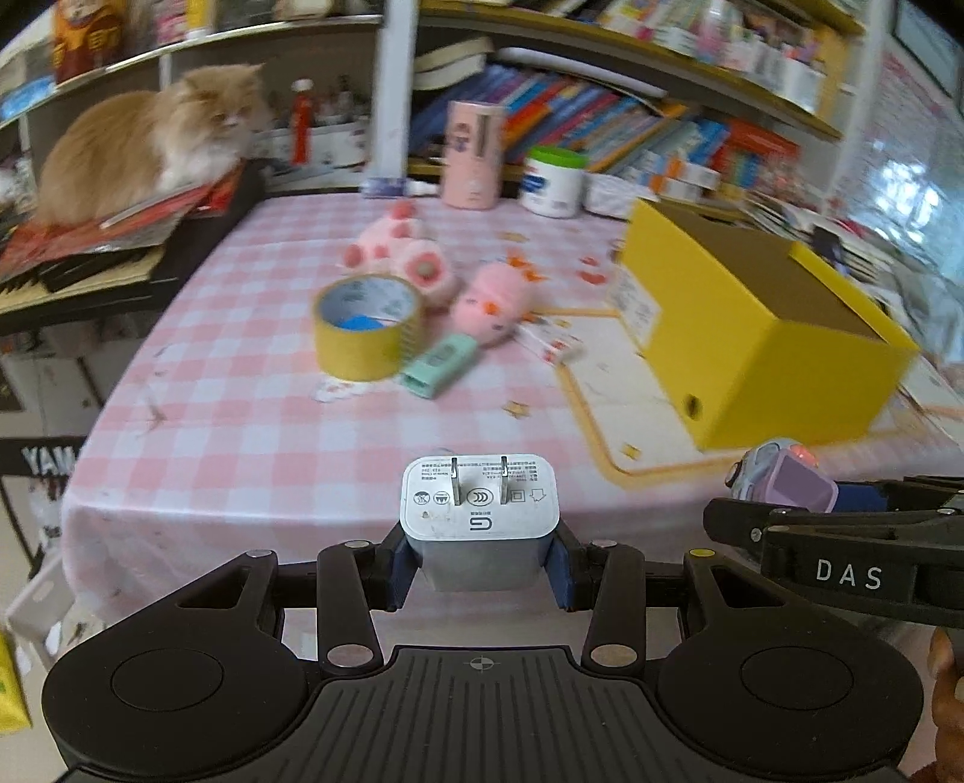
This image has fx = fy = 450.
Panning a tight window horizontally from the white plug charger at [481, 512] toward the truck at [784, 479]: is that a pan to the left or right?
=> Right
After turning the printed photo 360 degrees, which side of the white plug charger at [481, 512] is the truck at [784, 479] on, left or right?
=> Right
